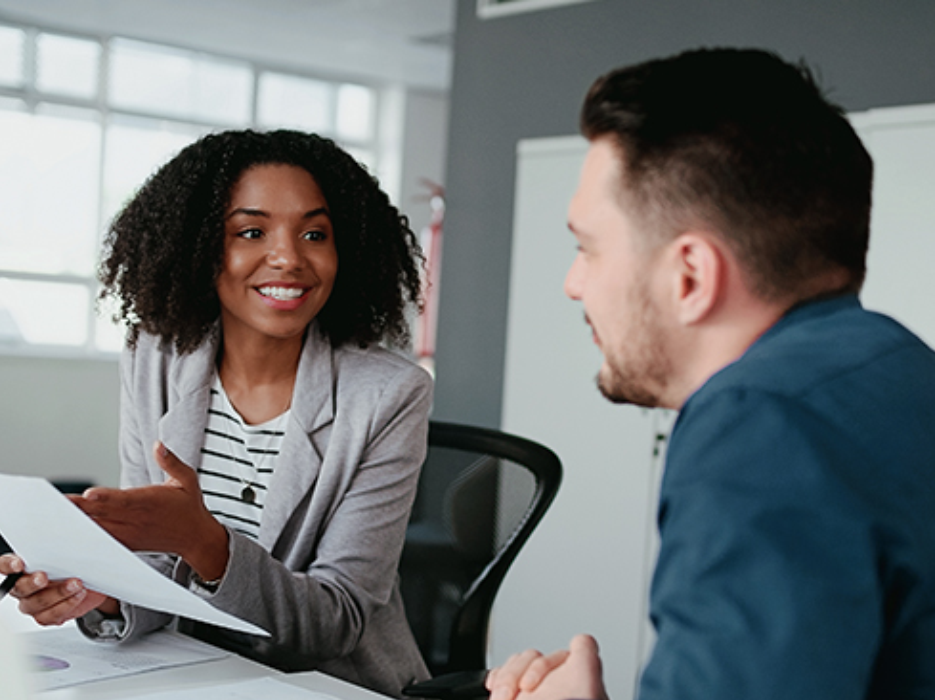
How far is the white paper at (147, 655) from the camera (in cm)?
158.3
